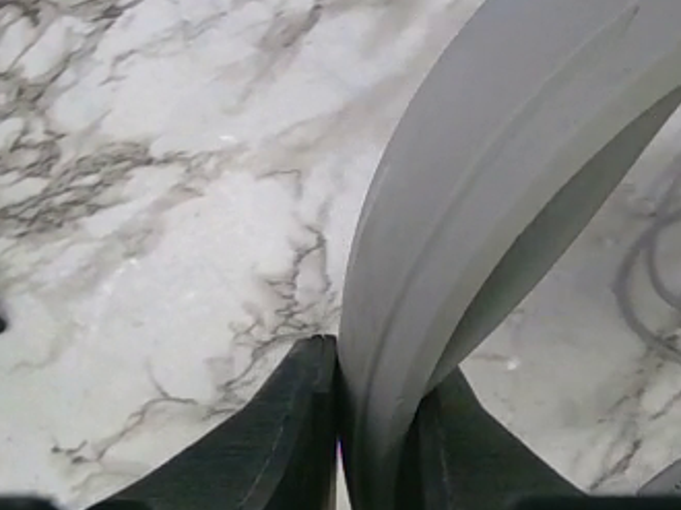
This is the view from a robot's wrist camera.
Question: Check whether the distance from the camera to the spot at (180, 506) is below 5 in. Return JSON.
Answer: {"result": true}

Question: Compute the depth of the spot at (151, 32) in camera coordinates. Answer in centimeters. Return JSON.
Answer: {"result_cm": 33.5}

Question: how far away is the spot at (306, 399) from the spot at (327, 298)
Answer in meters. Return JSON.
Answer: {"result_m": 0.231}

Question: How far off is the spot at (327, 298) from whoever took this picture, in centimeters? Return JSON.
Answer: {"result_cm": 34.1}

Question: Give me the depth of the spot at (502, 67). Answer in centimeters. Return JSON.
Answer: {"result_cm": 10.2}

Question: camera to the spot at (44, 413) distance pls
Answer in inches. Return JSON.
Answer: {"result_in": 14.0}

